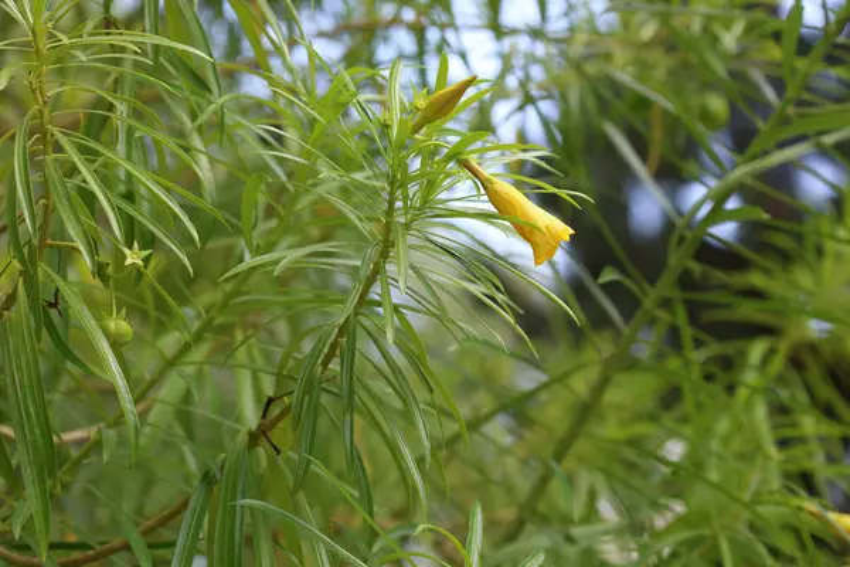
how long the yellow flower at <524, 211> is?
[A] 44 millimeters
[B] 66 millimeters

B

what length is the green leaf at <102, 355>
[A] 103 millimeters
[B] 674 millimeters
[C] 360 millimeters
[D] 193 millimeters

A

